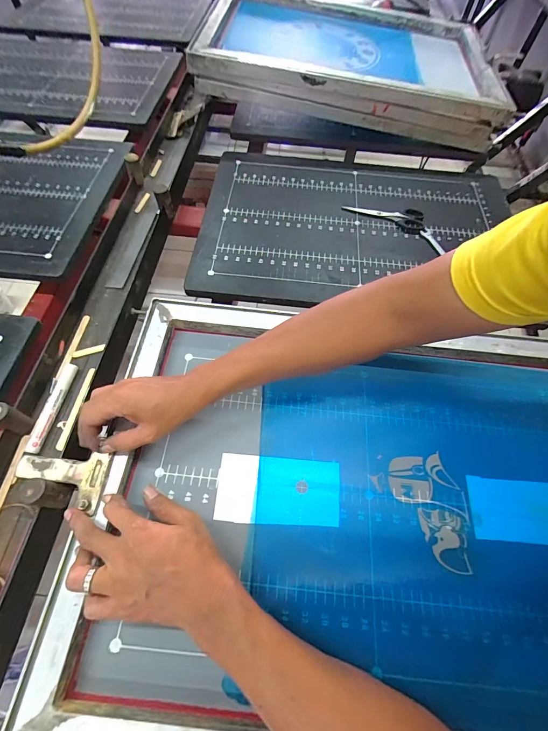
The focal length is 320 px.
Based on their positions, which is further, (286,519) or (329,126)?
(329,126)

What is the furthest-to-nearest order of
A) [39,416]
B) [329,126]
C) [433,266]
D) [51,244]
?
[329,126] → [51,244] → [39,416] → [433,266]

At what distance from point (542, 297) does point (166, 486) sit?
40.4 cm

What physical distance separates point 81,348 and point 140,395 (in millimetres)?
196

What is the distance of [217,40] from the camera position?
1013 mm

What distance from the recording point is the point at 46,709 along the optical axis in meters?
0.27

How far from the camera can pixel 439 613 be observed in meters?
0.33

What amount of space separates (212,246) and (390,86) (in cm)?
52.8

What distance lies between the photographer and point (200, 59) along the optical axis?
2.133 ft

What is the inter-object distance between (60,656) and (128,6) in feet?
5.73

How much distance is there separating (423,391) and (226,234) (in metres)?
0.42

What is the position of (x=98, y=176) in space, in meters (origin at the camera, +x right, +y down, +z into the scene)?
(-0.361, -0.388, 0.660)

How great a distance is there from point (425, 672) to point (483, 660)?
59 millimetres

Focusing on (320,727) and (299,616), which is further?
(299,616)

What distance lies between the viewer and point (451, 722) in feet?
0.96

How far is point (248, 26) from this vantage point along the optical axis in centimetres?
91.7

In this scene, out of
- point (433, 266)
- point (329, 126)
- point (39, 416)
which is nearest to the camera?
point (433, 266)

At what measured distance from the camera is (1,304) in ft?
5.08

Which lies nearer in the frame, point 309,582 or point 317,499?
point 309,582

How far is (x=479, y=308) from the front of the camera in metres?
0.27

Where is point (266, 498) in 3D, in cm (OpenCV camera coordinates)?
(-0.9, 15.4, 37.2)

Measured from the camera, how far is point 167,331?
0.45 m

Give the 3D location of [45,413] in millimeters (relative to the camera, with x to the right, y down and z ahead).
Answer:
(-286, 60, 401)
